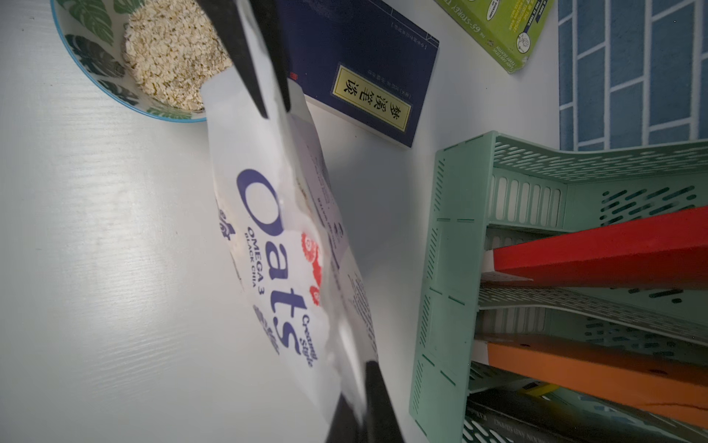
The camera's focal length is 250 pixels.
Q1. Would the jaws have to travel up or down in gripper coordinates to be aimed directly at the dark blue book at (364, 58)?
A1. up

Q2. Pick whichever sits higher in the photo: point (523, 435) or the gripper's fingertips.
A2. the gripper's fingertips

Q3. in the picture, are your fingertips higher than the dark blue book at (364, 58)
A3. no

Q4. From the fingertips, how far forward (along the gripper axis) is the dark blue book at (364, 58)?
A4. 27.4 cm

